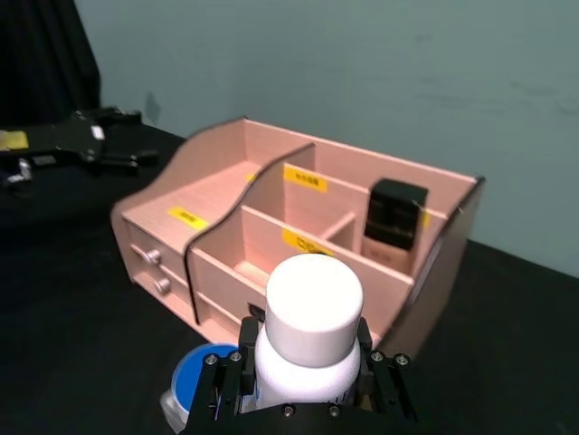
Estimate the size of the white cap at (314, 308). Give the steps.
Actual size ≈ 4.1 cm
Opposite edges: (311, 366), (317, 253)
Size in the image = √((317 - 311)² + (366 - 253)²) = 113 px
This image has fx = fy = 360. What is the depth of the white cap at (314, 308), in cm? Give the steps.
Depth = focal length × actual size / size in the image = 360 × 4.1 / 113 = 13.1 cm
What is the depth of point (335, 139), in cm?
53.5
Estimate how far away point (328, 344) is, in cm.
11.6
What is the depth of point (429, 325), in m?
0.31
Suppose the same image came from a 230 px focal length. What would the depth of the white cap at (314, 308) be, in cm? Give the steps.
Depth = focal length × actual size / size in the image = 230 × 4.1 / 113 = 8.3 cm
